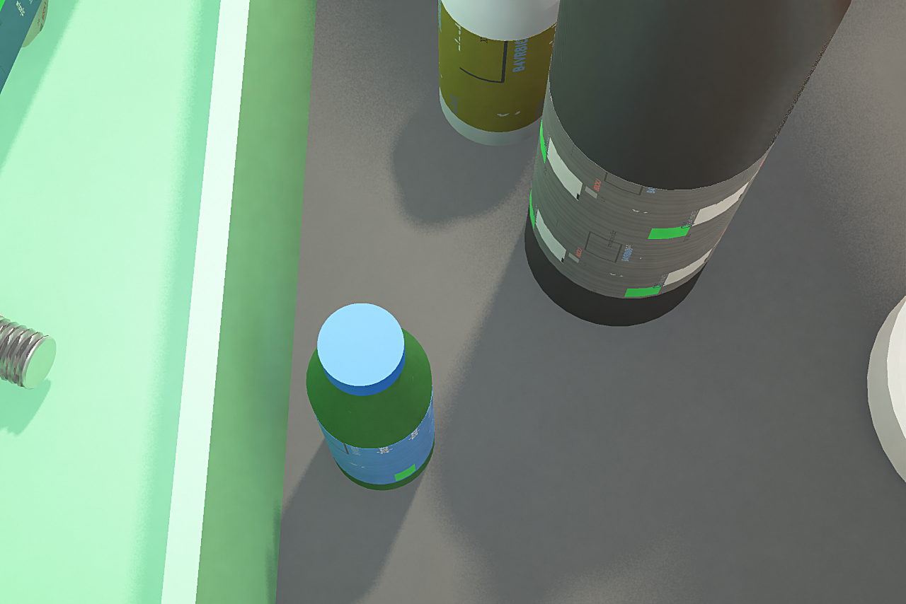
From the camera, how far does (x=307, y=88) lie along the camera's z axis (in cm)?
60.4

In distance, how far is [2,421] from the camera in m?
0.555

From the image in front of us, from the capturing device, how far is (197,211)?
0.590 meters

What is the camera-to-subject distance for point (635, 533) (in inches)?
21.35

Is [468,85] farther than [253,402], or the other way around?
[468,85]

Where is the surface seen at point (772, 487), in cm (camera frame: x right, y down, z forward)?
(14.5, 8.4, 54.9)

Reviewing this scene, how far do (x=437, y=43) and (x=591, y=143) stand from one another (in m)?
0.225

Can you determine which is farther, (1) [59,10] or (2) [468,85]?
(1) [59,10]

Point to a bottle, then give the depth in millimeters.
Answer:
(372, 397), 431 millimeters

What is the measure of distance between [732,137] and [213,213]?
0.571ft

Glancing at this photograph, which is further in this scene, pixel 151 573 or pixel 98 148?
pixel 98 148

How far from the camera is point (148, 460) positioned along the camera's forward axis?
0.550 metres

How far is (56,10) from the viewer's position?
24.70 inches

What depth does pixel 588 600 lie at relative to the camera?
532 mm

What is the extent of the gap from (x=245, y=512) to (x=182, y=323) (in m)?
0.147

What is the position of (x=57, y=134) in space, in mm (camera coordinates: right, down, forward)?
(-197, -84, 604)

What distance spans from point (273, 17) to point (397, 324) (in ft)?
0.501

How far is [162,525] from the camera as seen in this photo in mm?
540
